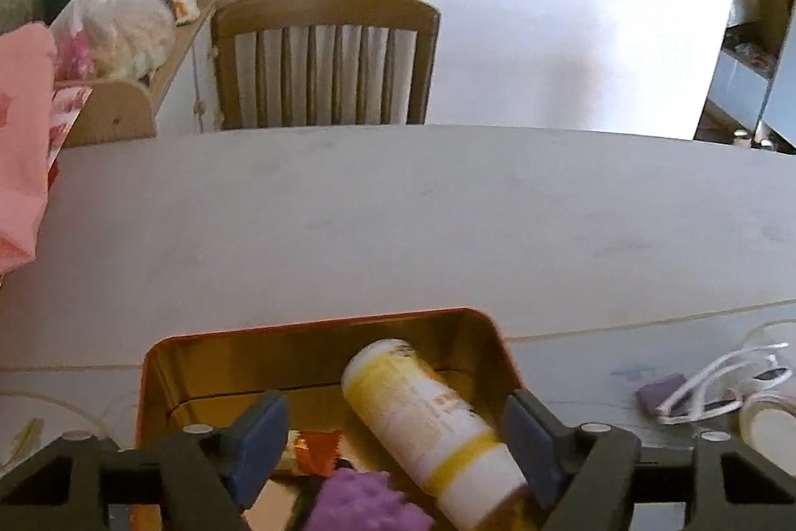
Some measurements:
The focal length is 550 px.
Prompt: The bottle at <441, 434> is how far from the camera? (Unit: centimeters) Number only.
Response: 24.1

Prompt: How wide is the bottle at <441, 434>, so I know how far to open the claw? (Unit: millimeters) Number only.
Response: 45

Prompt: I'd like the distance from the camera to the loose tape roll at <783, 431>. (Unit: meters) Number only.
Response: 0.281

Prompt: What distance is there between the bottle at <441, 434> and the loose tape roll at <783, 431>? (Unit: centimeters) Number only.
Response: 23.6

